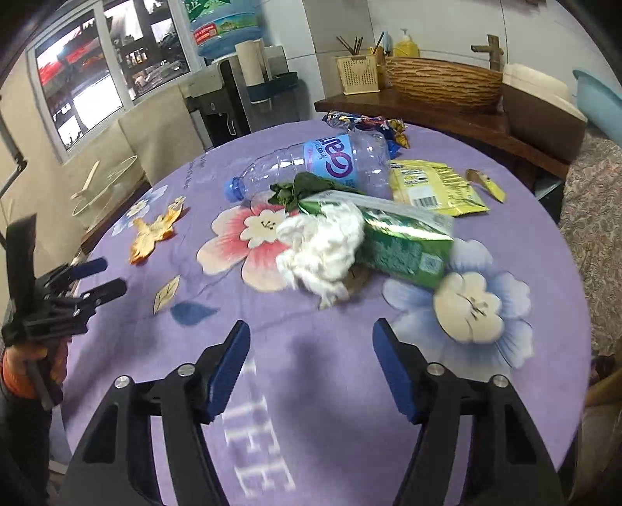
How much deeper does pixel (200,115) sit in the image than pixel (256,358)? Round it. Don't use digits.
sixty-six centimetres

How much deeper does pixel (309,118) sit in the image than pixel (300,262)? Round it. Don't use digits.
sixty-five centimetres

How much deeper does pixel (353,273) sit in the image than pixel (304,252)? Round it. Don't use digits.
three centimetres

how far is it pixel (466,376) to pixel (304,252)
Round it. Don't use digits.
fourteen centimetres

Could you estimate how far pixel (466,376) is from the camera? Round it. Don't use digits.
twelve centimetres

